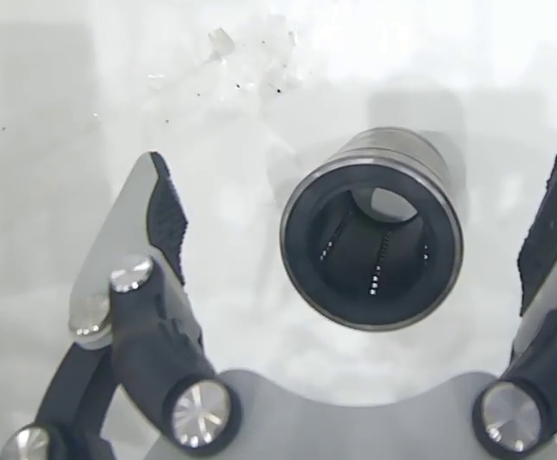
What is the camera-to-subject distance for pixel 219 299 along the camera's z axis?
22.3 cm

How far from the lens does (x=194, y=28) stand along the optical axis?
0.180 m

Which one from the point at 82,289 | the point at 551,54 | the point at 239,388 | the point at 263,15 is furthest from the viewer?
the point at 263,15

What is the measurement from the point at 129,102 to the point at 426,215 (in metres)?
0.159

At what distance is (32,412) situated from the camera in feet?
0.985

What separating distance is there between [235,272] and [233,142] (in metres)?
0.063

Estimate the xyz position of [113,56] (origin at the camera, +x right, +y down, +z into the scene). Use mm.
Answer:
(-79, -81, 199)

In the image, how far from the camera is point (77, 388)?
0.089 m

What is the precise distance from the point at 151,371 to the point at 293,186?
0.393 ft

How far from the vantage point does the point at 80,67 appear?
0.207 meters

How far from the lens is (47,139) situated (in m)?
0.228

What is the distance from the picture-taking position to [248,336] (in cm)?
22.4

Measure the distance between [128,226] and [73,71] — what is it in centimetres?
14.7

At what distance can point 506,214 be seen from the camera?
0.158m

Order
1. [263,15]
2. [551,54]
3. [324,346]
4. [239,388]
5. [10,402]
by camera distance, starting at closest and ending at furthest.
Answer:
[239,388] < [551,54] < [263,15] < [324,346] < [10,402]

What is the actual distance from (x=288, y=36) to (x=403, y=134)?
0.219 ft

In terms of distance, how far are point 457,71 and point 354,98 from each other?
0.045m

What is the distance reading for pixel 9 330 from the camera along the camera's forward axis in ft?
0.929

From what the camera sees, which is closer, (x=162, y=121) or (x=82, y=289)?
(x=82, y=289)

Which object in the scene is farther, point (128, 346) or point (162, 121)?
point (162, 121)

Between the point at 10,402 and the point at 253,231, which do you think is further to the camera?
the point at 10,402

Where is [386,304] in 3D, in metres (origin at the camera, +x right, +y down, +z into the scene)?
(0.029, 0.021, 0.116)

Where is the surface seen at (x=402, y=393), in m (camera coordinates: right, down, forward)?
(0.058, 0.078, 0.205)
